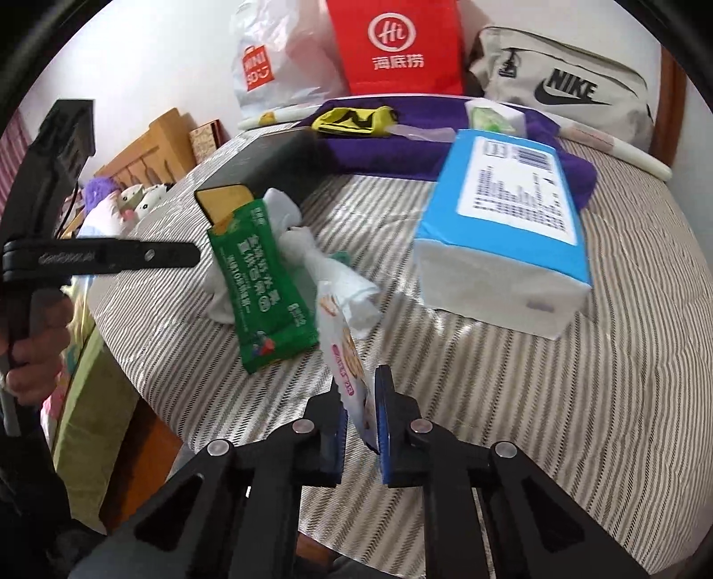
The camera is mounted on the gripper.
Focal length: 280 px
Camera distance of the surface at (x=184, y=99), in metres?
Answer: Roughly 0.626 m from the viewpoint.
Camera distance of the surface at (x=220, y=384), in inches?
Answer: Roughly 6.3 in.
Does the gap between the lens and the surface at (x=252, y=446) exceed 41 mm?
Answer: Yes.
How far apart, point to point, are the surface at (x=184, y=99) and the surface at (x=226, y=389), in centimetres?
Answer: ~108.3 cm
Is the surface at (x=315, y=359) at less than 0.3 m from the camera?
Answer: Yes.
